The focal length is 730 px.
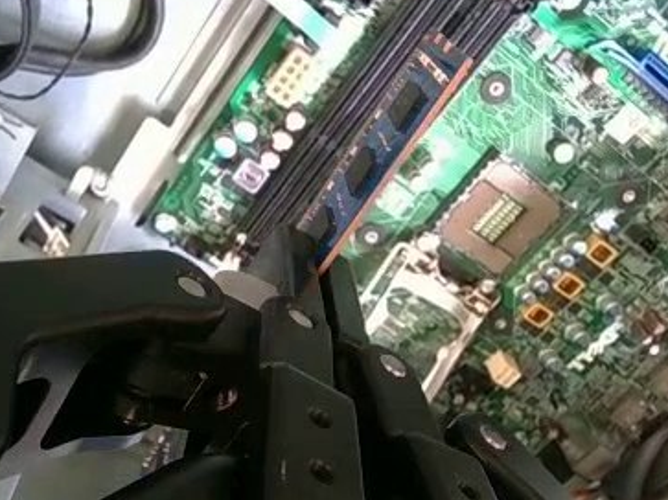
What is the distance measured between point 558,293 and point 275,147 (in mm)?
141

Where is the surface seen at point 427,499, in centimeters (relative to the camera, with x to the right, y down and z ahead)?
(1.1, 3.0, 8.8)

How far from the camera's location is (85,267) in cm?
9.9

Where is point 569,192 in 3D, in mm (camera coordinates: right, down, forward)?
(95, -23, 306)

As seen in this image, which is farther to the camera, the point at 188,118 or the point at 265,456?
the point at 188,118

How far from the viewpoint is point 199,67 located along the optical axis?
0.922 ft

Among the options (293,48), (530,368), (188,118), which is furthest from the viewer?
(530,368)

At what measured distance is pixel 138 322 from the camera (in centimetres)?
9.9

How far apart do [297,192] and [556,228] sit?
0.11 m

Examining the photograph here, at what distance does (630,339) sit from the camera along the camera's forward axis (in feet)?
1.12

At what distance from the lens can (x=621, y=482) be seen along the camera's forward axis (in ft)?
1.00

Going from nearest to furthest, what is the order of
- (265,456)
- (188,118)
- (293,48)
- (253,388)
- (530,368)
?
(265,456) < (253,388) < (293,48) < (188,118) < (530,368)

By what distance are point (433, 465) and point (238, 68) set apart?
8.40 inches

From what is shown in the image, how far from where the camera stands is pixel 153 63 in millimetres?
280

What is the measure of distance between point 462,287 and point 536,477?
20.6 cm

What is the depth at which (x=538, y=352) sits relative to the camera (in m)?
0.34

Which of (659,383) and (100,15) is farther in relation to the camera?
(659,383)

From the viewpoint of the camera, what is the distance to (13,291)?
0.282 feet

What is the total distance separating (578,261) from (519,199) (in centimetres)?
4.3

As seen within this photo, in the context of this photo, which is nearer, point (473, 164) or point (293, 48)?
point (293, 48)

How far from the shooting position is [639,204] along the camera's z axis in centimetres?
31.1

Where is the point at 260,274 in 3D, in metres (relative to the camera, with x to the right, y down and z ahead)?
(-0.015, 0.005, 0.145)

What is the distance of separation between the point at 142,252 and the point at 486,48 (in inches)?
7.67
